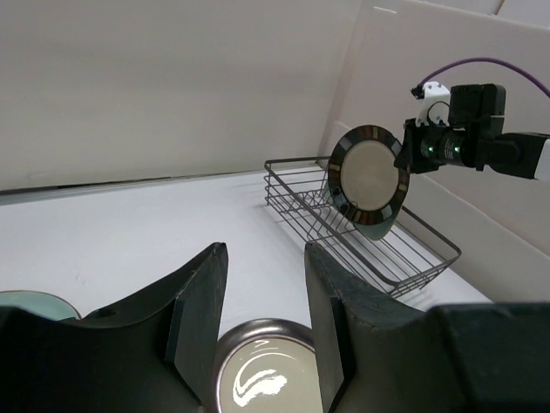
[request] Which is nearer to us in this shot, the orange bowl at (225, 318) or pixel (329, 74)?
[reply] The camera can't see the orange bowl from here.
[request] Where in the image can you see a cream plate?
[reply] (373, 175)
